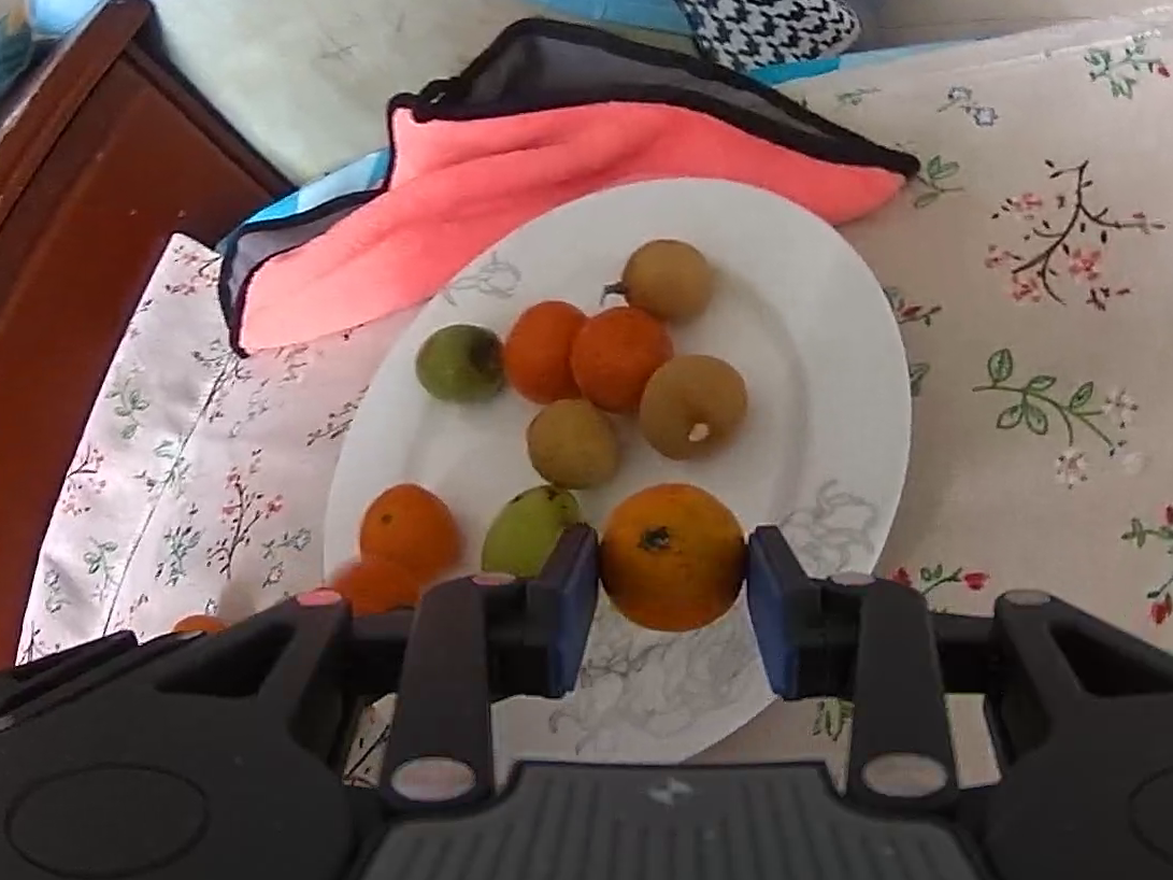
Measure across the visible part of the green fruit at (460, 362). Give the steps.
True span: about 2.7 cm
Edges: (460, 324), (460, 401)
Apparent span = 401 - 324 = 77 px
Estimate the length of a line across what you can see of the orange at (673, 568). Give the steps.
True span: about 2.7 cm
Edges: (673, 484), (673, 630)
Apparent span = 630 - 484 = 146 px
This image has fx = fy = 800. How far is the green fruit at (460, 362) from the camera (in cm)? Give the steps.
Depth = focal length * true span / apparent span = 800 * 2.7 / 77 = 28.1 cm
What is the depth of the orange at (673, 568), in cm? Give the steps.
Depth = focal length * true span / apparent span = 800 * 2.7 / 146 = 14.8 cm
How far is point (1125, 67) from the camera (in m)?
0.237
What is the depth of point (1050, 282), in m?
0.214
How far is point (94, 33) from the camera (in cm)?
35.5
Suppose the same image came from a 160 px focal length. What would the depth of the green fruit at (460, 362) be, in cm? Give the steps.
Depth = focal length * true span / apparent span = 160 * 2.7 / 77 = 5.6 cm
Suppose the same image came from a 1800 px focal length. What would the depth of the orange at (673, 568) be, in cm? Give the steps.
Depth = focal length * true span / apparent span = 1800 * 2.7 / 146 = 33.3 cm
